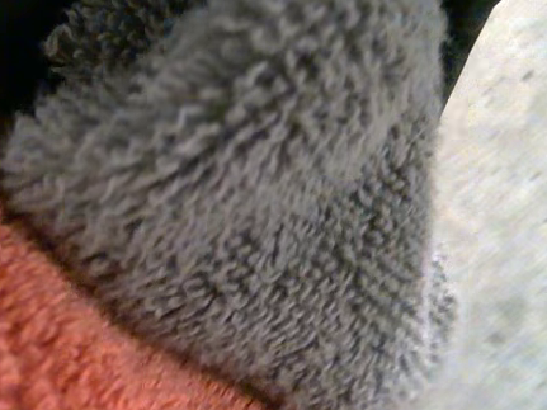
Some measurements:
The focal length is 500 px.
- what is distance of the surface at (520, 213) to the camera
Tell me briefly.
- It's roughly 49.8 cm from the lens.
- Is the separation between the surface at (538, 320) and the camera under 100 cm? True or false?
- True
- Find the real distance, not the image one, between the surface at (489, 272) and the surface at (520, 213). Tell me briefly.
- Roughly 6.4 cm in a straight line.
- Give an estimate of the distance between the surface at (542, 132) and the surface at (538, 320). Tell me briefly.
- 17.8 cm
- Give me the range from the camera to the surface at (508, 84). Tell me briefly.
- Close to 51.5 cm.
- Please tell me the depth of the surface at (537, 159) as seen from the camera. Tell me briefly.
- About 50.4 cm from the camera.
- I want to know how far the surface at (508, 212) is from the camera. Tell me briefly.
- About 49.8 cm from the camera.
